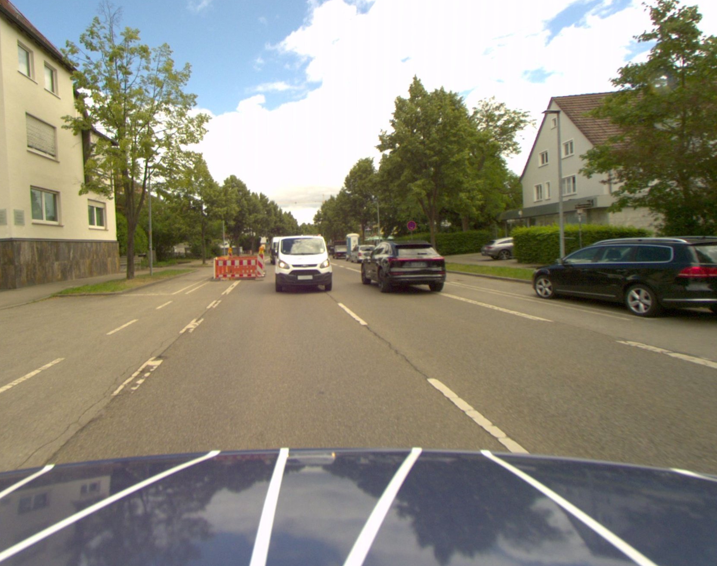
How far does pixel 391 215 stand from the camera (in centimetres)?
5141

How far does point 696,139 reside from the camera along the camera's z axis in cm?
1473

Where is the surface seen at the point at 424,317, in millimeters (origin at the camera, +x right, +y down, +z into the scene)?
(1381, 755, 9405)

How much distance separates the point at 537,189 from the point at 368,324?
32.3 m

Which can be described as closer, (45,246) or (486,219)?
(45,246)

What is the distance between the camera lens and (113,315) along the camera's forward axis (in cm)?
924

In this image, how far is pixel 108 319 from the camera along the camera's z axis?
8.78 meters

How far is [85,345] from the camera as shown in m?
6.41

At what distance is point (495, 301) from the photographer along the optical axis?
12001 mm

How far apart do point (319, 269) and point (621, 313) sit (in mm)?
8333

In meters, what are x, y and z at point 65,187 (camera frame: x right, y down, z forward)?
(-14.25, -4.61, 16.48)

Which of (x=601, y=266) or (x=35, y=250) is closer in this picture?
(x=601, y=266)

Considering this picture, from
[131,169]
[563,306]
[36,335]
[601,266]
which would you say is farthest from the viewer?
[131,169]

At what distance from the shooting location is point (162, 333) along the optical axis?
296 inches

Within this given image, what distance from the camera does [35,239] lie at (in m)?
14.2

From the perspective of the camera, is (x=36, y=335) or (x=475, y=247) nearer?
(x=36, y=335)

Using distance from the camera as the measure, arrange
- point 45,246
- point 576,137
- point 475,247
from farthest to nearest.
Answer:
point 475,247
point 576,137
point 45,246

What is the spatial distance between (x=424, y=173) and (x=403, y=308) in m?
14.6

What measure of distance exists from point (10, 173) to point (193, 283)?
8.70 meters

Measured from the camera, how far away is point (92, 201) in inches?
762

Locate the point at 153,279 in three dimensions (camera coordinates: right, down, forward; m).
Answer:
(-10.43, -0.13, 18.33)

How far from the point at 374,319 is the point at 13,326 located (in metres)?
8.39

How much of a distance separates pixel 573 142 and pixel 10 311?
113ft
